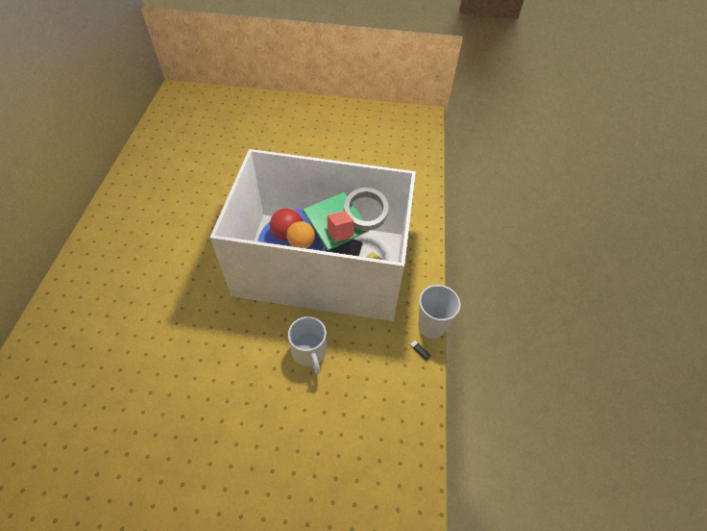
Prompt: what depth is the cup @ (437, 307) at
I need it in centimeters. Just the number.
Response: 103.7

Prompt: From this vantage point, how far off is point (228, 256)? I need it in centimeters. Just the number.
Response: 94.7

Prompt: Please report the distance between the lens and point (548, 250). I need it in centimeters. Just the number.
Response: 214.7

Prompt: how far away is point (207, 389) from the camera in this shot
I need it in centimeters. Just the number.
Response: 95.7

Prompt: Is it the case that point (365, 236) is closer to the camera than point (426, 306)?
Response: No.

